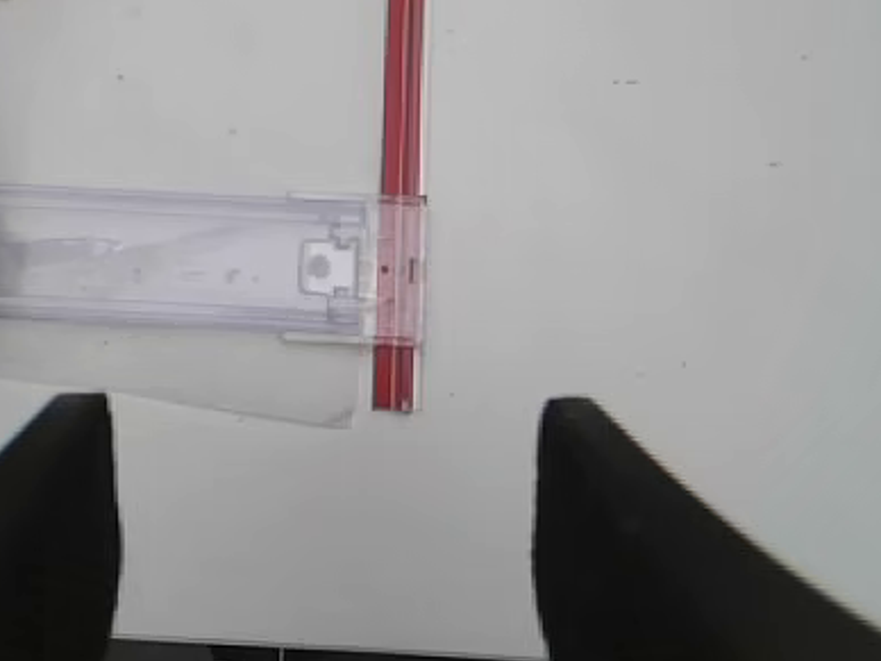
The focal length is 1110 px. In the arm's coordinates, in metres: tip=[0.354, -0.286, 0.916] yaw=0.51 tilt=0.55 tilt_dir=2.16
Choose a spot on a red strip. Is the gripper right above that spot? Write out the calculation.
Red strip: at (396, 364)
Spot straight below the gripper: (350, 418)
Gap right in the image: about 0.011 m
Gap up in the image: about 0.013 m
Image right, in the arm's axes = (cos(yaw), sin(yaw)) = (cos(0.51), sin(0.51)) = (0.873, 0.488)
Image up, in the arm's axes = (-sin(yaw), cos(yaw)) = (-0.488, 0.873)
Move = gap right * image right + gap up * image up = 0.011 * (0.873, 0.488) + 0.013 * (-0.488, 0.873) = (0.003, 0.017) m
Goal = tip + move = (0.354, -0.286) + (0.003, 0.017) = (0.357, -0.269) m
Length of the move = sqrt(0.003^2 + 0.017^2) = 0.017 m
Lined up (within 0.02 m)? 0.017 < 0.02, so yes
